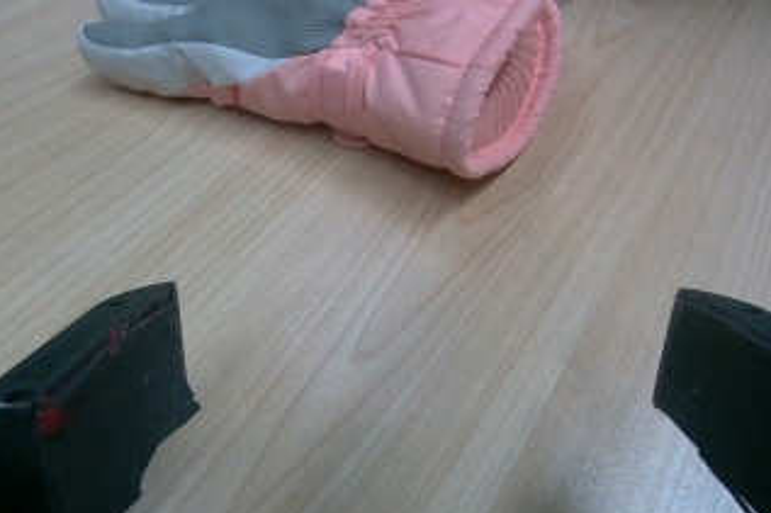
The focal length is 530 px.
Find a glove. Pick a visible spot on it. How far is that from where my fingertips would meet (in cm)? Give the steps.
Where the fingertips would meet: at (417, 327), depth ≈ 11.4 cm
Glove: at (424, 76), depth ≈ 16.0 cm
Ahead = object depth - fingertip depth = 16.0 - 11.4 = 4.6 cm
Right of the fingertips ≈ 0.6 cm
Down from the fingertips ≈ -7.3 cm
Straight-line distance = sqrt(ahead^2 + right^2 + down^2) = sqrt(4.6^2 + 0.6^2 + (-7.3)^2) = 8.6 cm
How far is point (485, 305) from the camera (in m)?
0.15
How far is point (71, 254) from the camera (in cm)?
16.9
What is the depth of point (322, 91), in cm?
18.2
